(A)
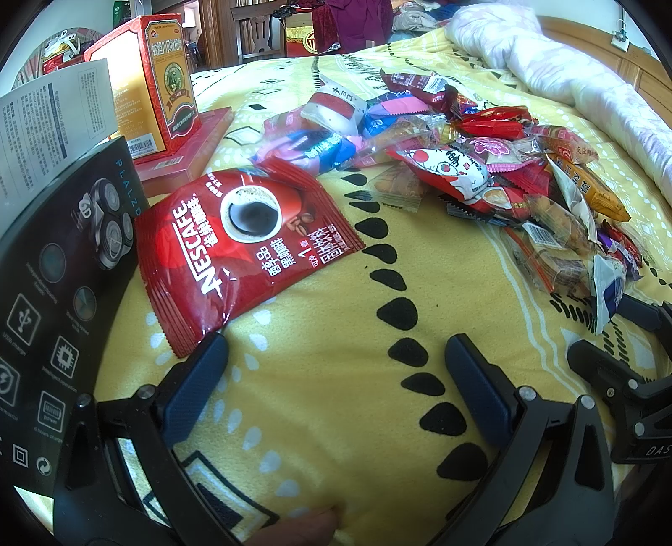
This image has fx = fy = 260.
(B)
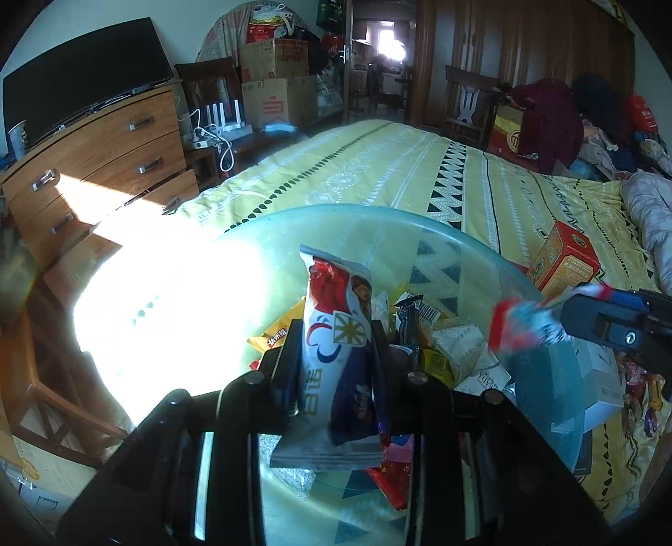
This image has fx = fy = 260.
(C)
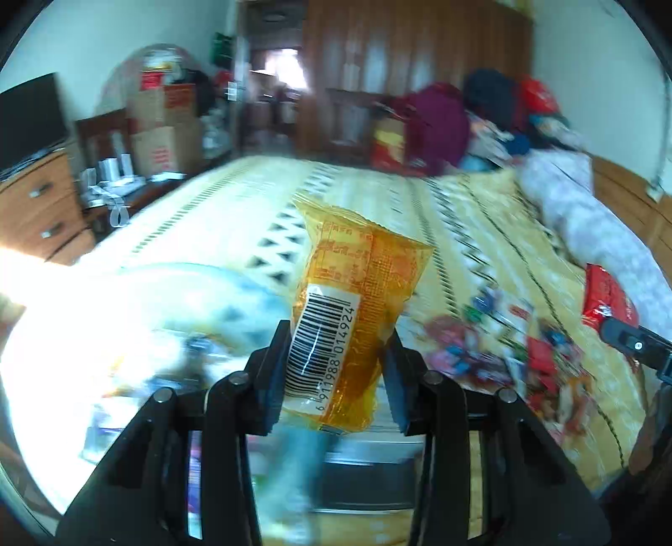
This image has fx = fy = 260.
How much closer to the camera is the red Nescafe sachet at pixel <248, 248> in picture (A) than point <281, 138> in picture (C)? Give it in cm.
201 cm
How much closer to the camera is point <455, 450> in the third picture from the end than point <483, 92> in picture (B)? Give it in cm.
122 cm
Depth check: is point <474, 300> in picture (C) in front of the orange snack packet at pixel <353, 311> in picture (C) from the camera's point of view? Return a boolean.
false
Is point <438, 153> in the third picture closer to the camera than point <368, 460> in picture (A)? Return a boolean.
false
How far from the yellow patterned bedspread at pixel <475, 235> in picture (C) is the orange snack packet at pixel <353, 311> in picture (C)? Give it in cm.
81 cm
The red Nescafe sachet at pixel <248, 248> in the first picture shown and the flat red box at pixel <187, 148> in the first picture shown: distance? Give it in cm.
16 cm
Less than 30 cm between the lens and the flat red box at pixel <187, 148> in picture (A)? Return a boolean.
true
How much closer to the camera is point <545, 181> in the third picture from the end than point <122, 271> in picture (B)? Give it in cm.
20 cm
